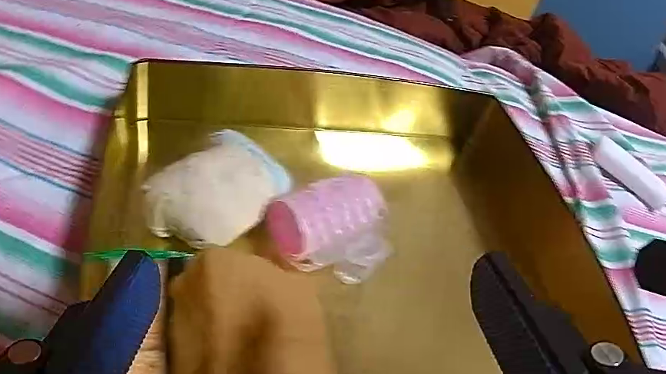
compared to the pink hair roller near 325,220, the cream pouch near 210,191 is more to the left in this shot.
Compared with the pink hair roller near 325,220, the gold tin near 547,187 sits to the right in the photo.
